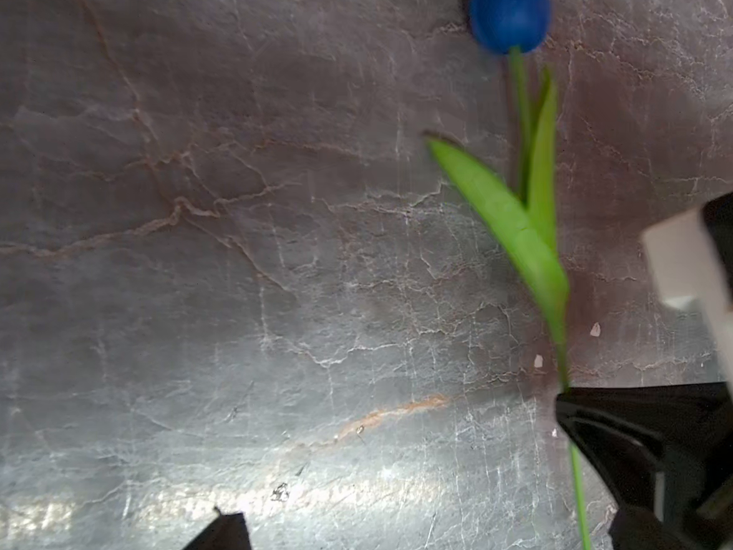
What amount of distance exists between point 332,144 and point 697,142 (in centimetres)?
26.3

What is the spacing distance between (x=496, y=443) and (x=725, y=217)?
0.490 feet

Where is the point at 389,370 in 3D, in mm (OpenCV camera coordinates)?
(11, 41, 189)

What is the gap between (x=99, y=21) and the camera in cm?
14.9

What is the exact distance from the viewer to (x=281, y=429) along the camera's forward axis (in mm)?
173

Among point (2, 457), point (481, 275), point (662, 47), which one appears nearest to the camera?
point (2, 457)

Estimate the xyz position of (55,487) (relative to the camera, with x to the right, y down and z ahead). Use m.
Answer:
(-0.098, 0.064, 0.149)

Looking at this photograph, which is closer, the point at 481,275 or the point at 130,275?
the point at 130,275

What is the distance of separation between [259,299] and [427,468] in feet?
0.356

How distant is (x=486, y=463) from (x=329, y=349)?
0.105 meters

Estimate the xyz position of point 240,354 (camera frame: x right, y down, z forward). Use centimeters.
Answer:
(-4.6, 2.9, 16.7)

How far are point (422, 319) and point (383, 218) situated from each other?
47 mm

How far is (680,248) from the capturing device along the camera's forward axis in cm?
11.5

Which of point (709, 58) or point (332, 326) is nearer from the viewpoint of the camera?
point (332, 326)

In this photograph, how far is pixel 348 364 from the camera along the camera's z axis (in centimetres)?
18.2

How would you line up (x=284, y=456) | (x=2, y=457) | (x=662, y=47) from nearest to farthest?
(x=2, y=457) < (x=284, y=456) < (x=662, y=47)

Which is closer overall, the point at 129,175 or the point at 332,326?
the point at 129,175

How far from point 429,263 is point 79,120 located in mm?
132

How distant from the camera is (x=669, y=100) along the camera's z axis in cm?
25.2

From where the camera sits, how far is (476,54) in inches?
7.82

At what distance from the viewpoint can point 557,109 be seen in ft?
0.714

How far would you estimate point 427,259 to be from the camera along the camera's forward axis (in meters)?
0.193

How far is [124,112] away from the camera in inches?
6.00
